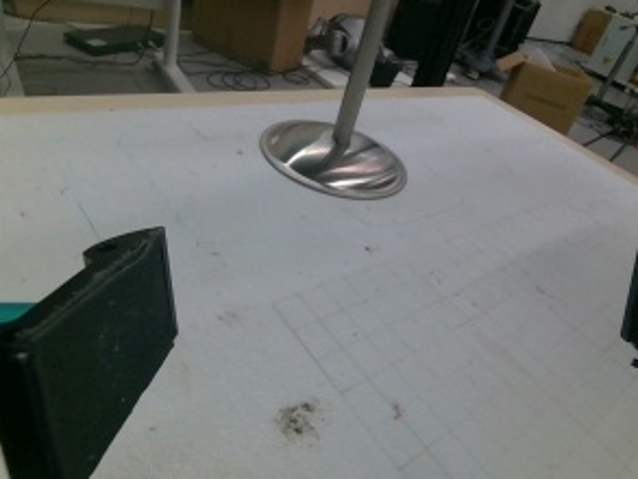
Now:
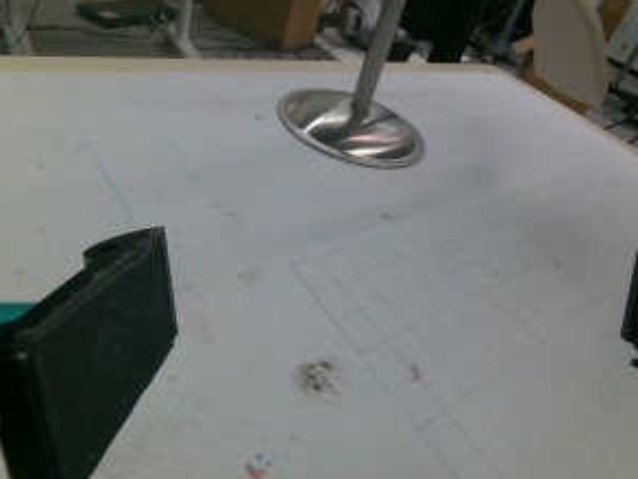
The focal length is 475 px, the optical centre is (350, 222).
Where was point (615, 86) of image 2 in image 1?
[599, 98]
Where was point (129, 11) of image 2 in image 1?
[117, 39]
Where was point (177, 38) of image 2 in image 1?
[165, 64]
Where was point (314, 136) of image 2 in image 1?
[296, 169]
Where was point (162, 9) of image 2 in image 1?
[149, 36]
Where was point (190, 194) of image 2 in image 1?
[172, 235]
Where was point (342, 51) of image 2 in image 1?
[330, 72]
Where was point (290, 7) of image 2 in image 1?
[277, 31]
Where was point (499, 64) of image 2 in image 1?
[484, 81]
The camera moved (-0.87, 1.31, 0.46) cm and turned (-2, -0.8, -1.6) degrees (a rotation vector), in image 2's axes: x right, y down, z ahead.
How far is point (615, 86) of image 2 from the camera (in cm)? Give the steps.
Match in image 1: (599, 98)
Lens distortion: small
Without the rotation = (599, 98) rotated by (2, 0.8, 1.6) degrees = (614, 86)
Shift in x = 614 − 615 = -1 px, too small to triangulate
Depth ≈ 348.9 cm
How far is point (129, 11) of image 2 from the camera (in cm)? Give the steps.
Match in image 1: (117, 39)
Lens distortion: small
Without the rotation = (117, 39) rotated by (2, 0.8, 1.6) degrees = (127, 15)
Shift in y = 15 − 11 = 4 px, too small to triangulate
Depth ≈ 203.9 cm
